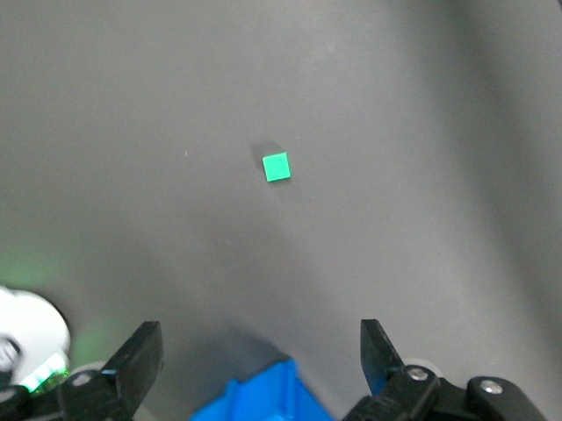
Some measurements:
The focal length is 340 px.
Between pixel 449,332 and pixel 479,129, which is nearer the lens?
Options: pixel 479,129 | pixel 449,332
=> pixel 479,129
depth from camera for pixel 3,182
Options: 1858 millimeters | 1024 millimeters | 311 millimeters | 565 millimeters
=> 565 millimeters
Pixel 345,141 — depth?
Options: 524 millimeters | 745 millimeters
=> 524 millimeters
